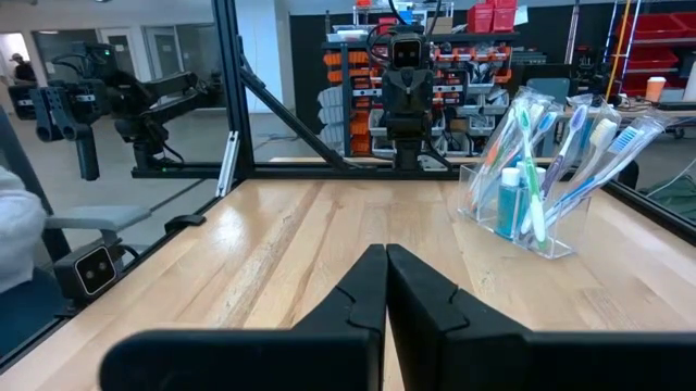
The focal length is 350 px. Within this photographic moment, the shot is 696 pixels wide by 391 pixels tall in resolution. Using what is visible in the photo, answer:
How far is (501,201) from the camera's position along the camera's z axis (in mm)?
487

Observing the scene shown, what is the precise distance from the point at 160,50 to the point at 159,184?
14.543 ft

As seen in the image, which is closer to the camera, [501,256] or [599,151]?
[599,151]

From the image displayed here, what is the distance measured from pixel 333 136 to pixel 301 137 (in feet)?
6.82

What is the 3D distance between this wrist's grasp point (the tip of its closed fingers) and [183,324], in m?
0.32

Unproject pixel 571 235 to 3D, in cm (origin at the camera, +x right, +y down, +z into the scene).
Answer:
(31.3, 5.2, 49.4)

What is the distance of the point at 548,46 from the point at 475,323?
5.29 m

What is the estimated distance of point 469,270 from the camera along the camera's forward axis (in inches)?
16.63

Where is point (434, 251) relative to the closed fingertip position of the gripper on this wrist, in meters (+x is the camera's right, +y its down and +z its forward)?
(0.102, 0.052, 0.360)

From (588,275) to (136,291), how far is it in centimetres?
52.1

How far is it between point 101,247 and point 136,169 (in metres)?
0.47

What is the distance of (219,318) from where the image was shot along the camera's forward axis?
1.165ft

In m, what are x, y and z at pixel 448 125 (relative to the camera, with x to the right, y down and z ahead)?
(0.642, -0.471, 2.289)

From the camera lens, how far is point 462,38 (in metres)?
2.03

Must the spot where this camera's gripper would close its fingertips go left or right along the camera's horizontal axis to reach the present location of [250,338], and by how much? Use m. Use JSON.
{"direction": "left", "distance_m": 0.020}

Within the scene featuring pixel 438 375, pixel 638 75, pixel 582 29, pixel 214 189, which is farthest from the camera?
pixel 582 29

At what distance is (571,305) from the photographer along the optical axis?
358 millimetres

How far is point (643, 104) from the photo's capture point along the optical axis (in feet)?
7.18

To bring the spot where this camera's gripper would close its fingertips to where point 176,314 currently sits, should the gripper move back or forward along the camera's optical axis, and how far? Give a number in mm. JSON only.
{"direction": "forward", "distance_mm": 253}

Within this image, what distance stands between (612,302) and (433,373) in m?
0.40

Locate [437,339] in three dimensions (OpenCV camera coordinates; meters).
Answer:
(0.015, 0.024, 0.061)

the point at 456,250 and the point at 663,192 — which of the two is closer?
the point at 456,250

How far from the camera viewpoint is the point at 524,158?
1.691 ft

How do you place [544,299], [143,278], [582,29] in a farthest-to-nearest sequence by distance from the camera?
[582,29], [143,278], [544,299]

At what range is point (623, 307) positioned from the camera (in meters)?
0.35

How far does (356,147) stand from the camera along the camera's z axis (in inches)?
107.23
